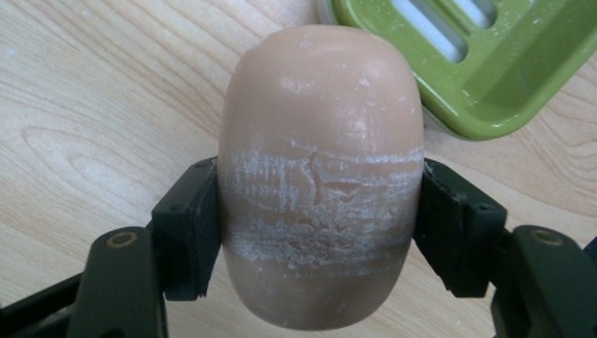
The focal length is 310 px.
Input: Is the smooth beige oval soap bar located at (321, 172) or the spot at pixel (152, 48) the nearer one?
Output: The smooth beige oval soap bar located at (321, 172) is closest.
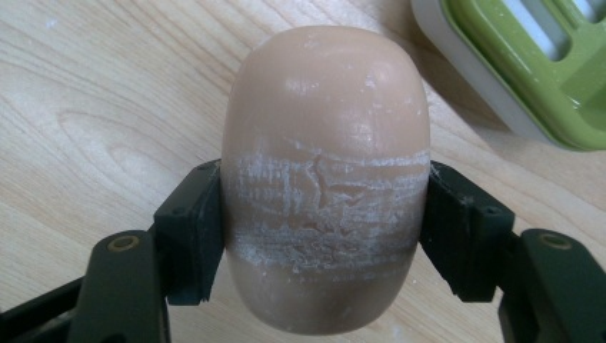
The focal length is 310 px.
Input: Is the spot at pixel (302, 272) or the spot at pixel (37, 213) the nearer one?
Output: The spot at pixel (302, 272) is closest.
